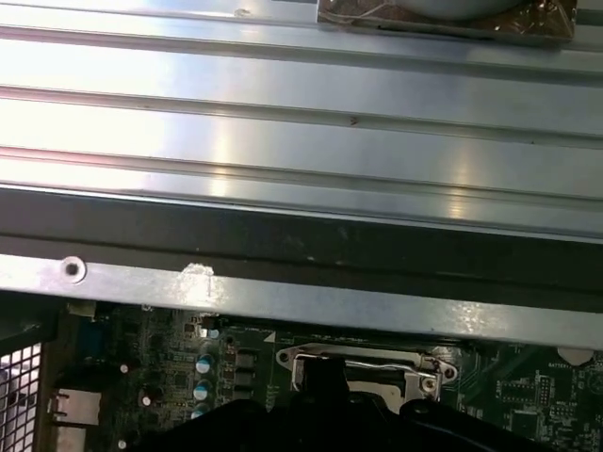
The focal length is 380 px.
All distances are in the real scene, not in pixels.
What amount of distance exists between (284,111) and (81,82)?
135 millimetres

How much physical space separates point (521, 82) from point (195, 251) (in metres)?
0.26

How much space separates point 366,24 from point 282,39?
0.06 meters

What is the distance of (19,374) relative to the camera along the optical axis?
16.7 cm

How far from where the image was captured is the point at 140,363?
21.5 cm

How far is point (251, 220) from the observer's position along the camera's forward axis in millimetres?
65

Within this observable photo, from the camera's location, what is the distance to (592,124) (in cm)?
23.8

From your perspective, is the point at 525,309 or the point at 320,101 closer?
the point at 525,309

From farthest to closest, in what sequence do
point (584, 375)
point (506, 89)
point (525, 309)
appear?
point (506, 89) > point (584, 375) > point (525, 309)

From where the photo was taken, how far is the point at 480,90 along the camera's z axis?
240 mm

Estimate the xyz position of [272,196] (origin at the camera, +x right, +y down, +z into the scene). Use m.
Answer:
(-0.017, -0.022, 0.246)

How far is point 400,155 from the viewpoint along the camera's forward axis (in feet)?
0.80

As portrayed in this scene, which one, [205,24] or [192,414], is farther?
[205,24]

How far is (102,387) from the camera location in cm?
19.2

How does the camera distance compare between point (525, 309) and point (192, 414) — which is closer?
point (525, 309)

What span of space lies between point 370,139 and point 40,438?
0.805 feet

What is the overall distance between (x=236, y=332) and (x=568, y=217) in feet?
0.73

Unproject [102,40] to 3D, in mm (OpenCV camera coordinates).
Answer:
(-130, -125, 244)

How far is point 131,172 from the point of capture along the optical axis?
247mm

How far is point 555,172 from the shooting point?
241 millimetres

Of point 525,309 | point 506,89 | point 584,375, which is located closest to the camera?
point 525,309

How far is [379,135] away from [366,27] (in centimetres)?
6.9

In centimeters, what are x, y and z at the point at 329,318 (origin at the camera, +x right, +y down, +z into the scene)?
(0.5, 1.6, 6.6)
